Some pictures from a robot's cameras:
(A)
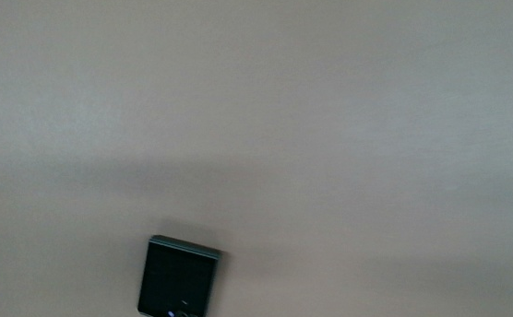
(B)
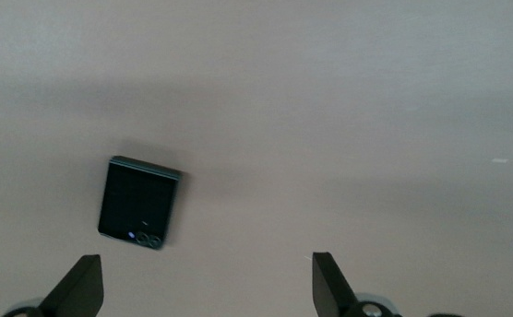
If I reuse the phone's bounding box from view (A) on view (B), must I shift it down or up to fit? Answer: up
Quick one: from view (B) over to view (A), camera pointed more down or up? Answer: up
